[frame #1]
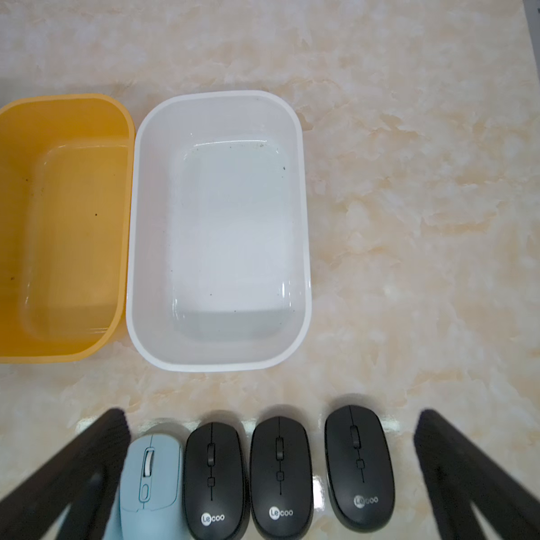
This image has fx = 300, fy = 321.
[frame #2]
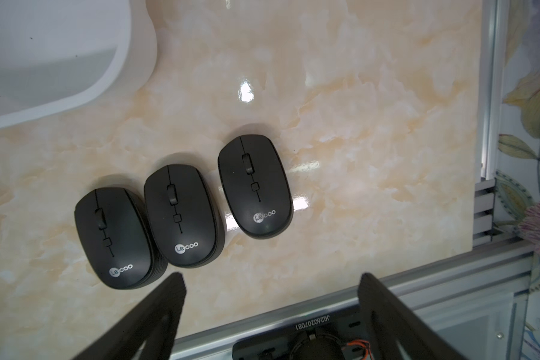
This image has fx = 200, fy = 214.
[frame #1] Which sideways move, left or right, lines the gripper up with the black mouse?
right
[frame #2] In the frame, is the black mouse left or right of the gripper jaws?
left
